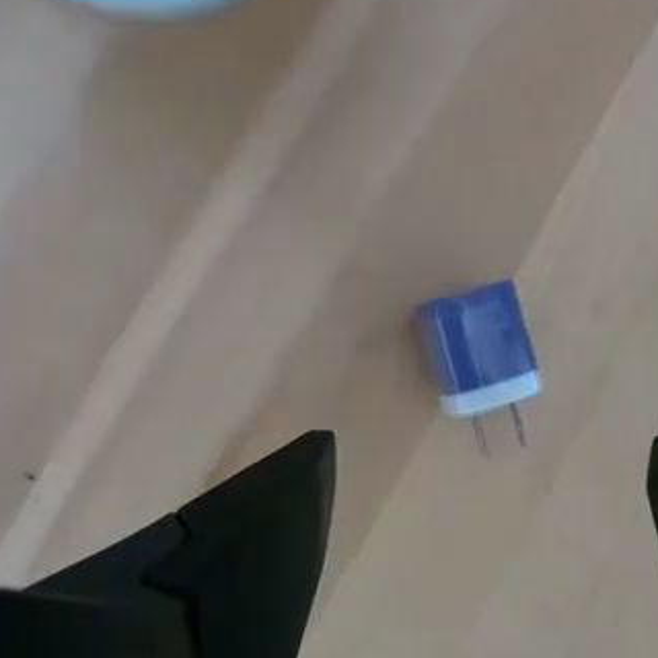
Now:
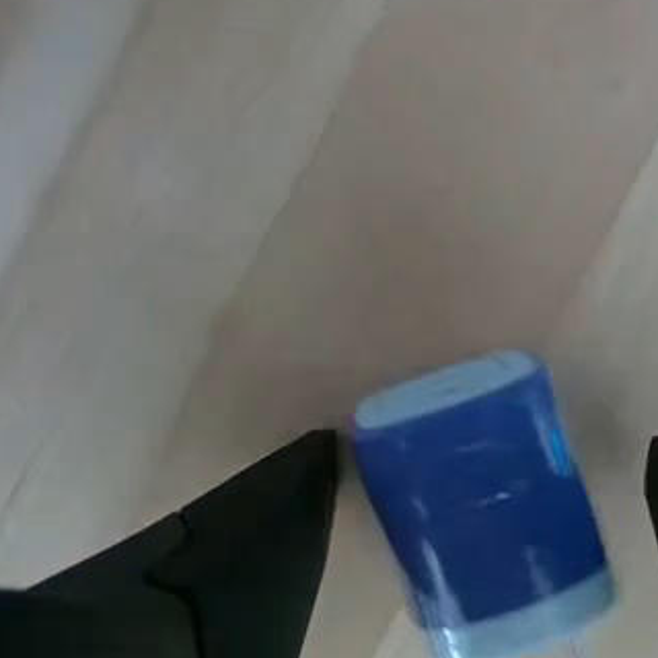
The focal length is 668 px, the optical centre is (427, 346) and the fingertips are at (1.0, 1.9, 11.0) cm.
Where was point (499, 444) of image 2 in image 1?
[489, 308]
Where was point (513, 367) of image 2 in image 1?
[493, 282]
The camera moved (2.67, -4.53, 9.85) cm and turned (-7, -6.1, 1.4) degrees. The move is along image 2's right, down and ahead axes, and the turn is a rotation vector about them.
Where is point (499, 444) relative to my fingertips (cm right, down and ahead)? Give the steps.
In image 1: (489, 308)
Lens distortion: small
Without the rotation = (489, 308) rotated by (7, 6.1, -1.4) degrees = (561, 221)
Shift in y = 221 - 444 = -223 px
Pixels from centre = 221 - 346 = -125 px
Depth = (focal length * move down - pixels from centre * move ahead) / shift = (668 * (-4.53) - (-125) * 9.85) / (-223) = (-3026.04 - (-1231.25)) / (-223) = -1794.79 / (-223) = 8.0 cm
Right of the camera = (x - centre x) * depth / focal length = (499 - 427) * 8.0 / 668 = 0.9 cm
Down from the camera = (y - centre y) * depth / focal length = (444 - 346) * 8.0 / 668 = 1.2 cm
From the fingertips = (right, down, depth) - fingertips = (0.9, 1.2, 8.0) - (1.0, 1.9, 11.0) = (-0.1, -0.7, -3.0) cm
Between the fingers? maybe
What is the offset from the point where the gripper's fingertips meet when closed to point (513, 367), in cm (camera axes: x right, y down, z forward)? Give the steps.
In image 1: (493, 282)
Lens distortion: small
Without the rotation = (493, 282) rotated by (7, 6.1, -1.4) degrees = (565, 194)
Shift in y = 194 - 367 = -173 px
Pixels from centre = 194 - 346 = -152 px
Depth = (focal length * move down - pixels from centre * move ahead) / shift = (668 * (-4.53) - (-152) * 9.85) / (-173) = (-3026.04 - (-1497.2)) / (-173) = -1528.84 / (-173) = 8.8 cm
Right of the camera = (x - centre x) * depth / focal length = (513 - 427) * 8.8 / 668 = 1.1 cm
Down from the camera = (y - centre y) * depth / focal length = (367 - 346) * 8.8 / 668 = 0.3 cm
From the fingertips = (right, down, depth) - fingertips = (1.1, 0.3, 8.8) - (1.0, 1.9, 11.0) = (0.1, -1.6, -2.2) cm
Between the fingers? no
